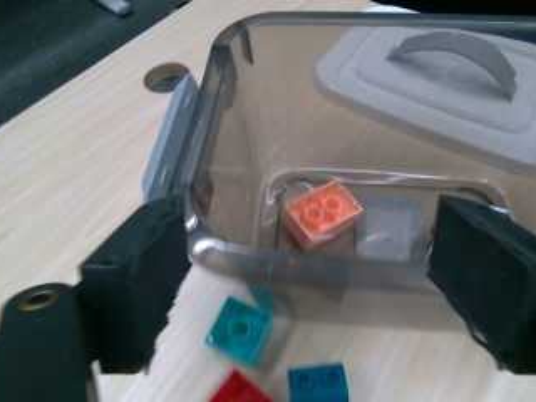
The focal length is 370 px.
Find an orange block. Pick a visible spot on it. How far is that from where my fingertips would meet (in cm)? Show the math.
Where the fingertips would meet: pixel (310, 225), depth ≈ 11.4 cm
Orange block: pixel (320, 213), depth ≈ 26.5 cm
Forward = object depth − fingertip depth = 26.5 − 11.4 = 15.1 cm
Right of the fingertips ≈ 2.0 cm
Down from the fingertips ≈ 0.2 cm
Total distance = √(forward² + right² + down²) = √(15.1² + 2.0² + 0.2²) = 15.2 cm
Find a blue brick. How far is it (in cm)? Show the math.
Position in the image: (317, 381)
Edge pixels: (290, 382), (345, 382)
Apparent size = 345 − 290 = 55 px
Physical size ≈ 3.0 cm
Depth = focal length × physical size ÷ apparent size = 370 × 3.0 ÷ 55 = 20.2 cm
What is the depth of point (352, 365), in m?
0.23
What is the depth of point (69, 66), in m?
1.40
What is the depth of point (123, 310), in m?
0.07
